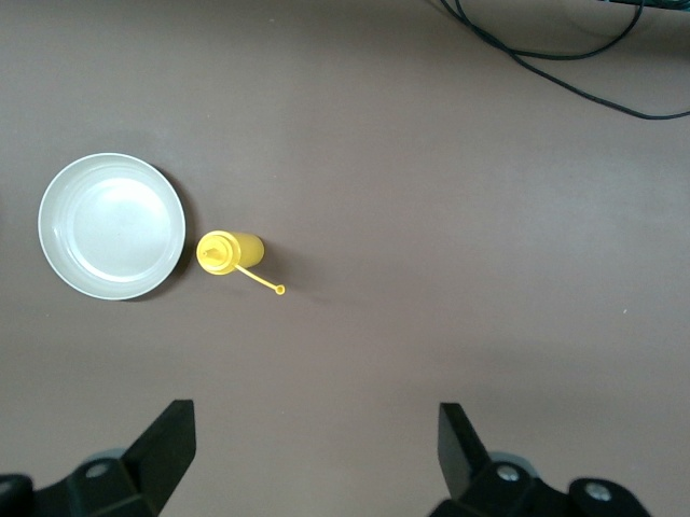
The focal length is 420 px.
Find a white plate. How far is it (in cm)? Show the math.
Location: (111, 215)
Endpoints: (39, 226), (184, 226)
Size in pixels = 184 - 39 = 145 px
Real size ≈ 19.8 cm
Distance from the camera = focal length × real size / size in pixels = 420 × 19.8 / 145 = 57.4 cm
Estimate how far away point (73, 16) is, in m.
0.571
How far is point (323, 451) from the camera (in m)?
0.605
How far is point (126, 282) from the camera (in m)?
0.577
